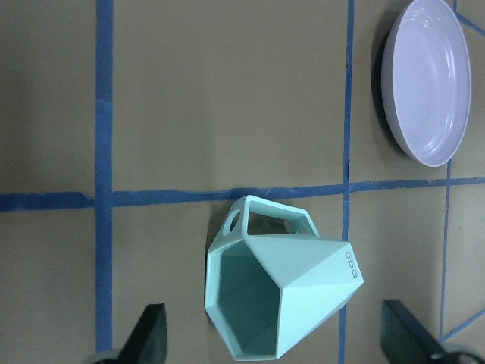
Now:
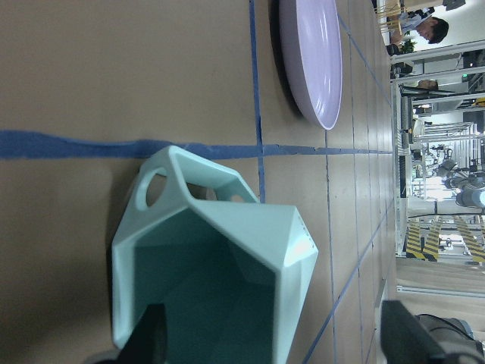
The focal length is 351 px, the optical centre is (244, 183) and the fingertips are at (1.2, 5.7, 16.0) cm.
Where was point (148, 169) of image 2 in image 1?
[234, 208]
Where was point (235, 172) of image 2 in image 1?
[303, 211]
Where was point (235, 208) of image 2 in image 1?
[280, 242]
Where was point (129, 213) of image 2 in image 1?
[218, 235]
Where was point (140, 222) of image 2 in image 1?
[221, 242]
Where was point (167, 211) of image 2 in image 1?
[233, 239]
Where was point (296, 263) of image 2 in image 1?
[317, 288]
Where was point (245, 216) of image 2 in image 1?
[282, 249]
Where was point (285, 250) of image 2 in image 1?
[298, 276]
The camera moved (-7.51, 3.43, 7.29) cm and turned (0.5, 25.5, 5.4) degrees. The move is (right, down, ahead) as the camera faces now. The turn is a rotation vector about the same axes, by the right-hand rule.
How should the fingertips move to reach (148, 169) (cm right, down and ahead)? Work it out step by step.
In image 1: (234, 208)
Lens distortion: small
With the camera's turn undone = (234, 208) rotated by (-0.5, -25.5, -5.4) degrees = (67, 223)
Disparity in x = 67 - 148 = -81 px
Pixels from centre = 67 - 244 = -177 px
Depth = (focal length * move right - pixels from centre * move ahead) / disparity = (351 * (-7.51) - (-177) * 7.29) / (-81) = (-2636.01 - (-1290.33)) / (-81) = -1345.68 / (-81) = 16.6 cm
Right of the camera = (x - centre x) * depth / focal length = (148 - 244) * 16.6 / 351 = -4.5 cm
Down from the camera = (y - centre y) * depth / focal length = (169 - 183) * 16.6 / 351 = -0.7 cm
Offset = (right, down, depth) - fingertips = (-4.5, -0.7, 16.6) - (1.2, 5.7, 16.0) = (-5.7, -6.4, 0.6) cm
Would closing now pinch that exact spot? no
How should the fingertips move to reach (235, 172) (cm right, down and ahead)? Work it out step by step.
In image 1: (303, 211)
Lens distortion: small
With the camera's turn undone = (303, 211) rotated by (-0.5, -25.5, -5.4) degrees = (147, 217)
Disparity in x = 147 - 235 = -88 px
Pixels from centre = 147 - 244 = -97 px
Depth = (focal length * move right - pixels from centre * move ahead) / disparity = (351 * (-7.51) - (-97) * 7.29) / (-88) = (-2636.01 - (-707.13)) / (-88) = -1928.88 / (-88) = 21.9 cm
Right of the camera = (x - centre x) * depth / focal length = (235 - 244) * 21.9 / 351 = -0.6 cm
Down from the camera = (y - centre y) * depth / focal length = (172 - 183) * 21.9 / 351 = -0.7 cm
Offset = (right, down, depth) - fingertips = (-0.6, -0.7, 21.9) - (1.2, 5.7, 16.0) = (-1.8, -6.4, 5.9) cm
Would closing now pinch that exact spot? no
